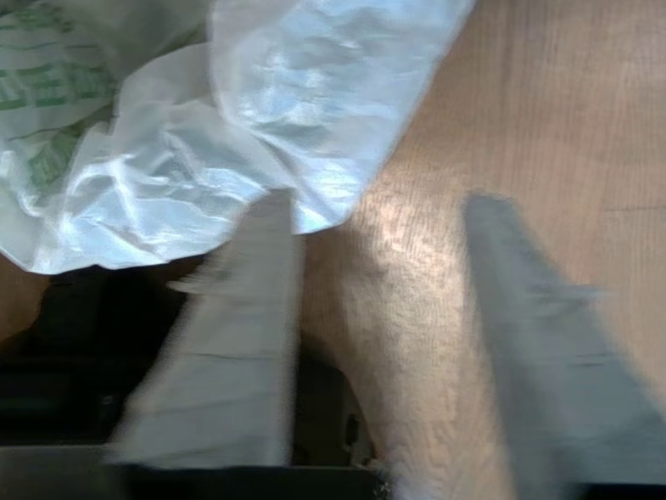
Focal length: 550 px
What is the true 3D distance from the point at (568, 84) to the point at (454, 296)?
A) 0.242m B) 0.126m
A) 0.242m
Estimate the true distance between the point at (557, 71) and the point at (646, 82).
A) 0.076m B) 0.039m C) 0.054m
A) 0.076m
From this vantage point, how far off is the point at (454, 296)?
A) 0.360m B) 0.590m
B) 0.590m
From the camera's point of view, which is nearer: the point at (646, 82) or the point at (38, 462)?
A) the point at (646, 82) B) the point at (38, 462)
B) the point at (38, 462)
